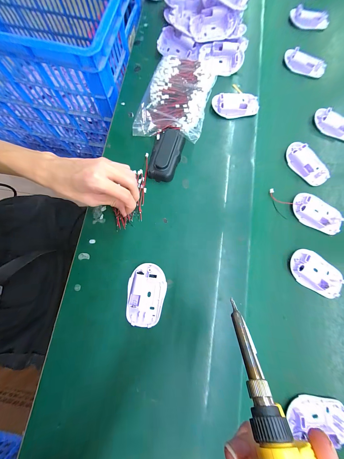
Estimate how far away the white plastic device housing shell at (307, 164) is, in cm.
34.5
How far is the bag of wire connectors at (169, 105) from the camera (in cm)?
35.9
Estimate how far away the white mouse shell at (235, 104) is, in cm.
37.1
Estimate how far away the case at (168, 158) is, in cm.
33.4
